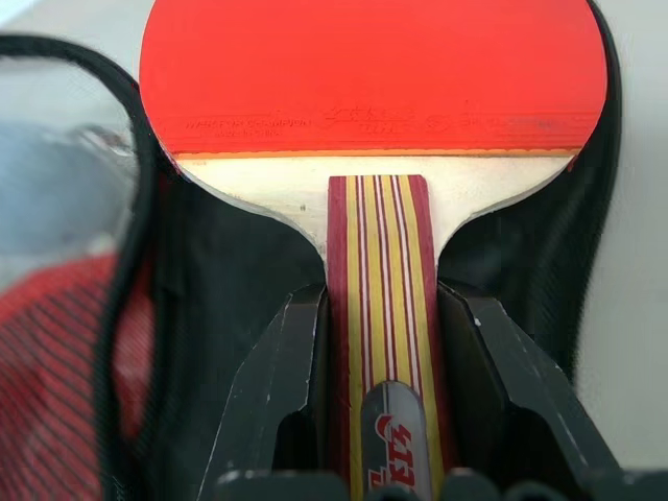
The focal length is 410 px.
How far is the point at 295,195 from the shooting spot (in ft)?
0.35

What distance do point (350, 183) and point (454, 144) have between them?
0.03m

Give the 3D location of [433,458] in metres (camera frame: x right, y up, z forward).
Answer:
(0.019, -0.037, 0.073)

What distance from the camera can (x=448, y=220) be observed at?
101mm

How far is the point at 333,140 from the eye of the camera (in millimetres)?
110

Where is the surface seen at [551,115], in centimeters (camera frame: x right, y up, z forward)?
(6.2, 3.7, 11.3)

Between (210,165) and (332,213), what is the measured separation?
0.04m

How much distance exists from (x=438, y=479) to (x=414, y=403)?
0.01 meters

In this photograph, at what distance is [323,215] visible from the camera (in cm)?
10.3

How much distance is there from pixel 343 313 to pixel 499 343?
3.1cm

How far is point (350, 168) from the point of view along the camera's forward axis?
0.351 feet

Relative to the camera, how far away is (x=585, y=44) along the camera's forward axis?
119 millimetres

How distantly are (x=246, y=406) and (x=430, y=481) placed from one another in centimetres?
3.7

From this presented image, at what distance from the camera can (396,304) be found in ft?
0.28

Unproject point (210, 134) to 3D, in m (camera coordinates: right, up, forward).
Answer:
(-0.033, 0.032, 0.114)

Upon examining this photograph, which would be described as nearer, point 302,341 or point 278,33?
point 302,341

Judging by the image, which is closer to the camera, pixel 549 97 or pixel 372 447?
pixel 372 447

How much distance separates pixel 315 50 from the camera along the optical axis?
0.12 metres

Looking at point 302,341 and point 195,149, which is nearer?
point 302,341

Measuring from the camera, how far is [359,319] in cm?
8.4
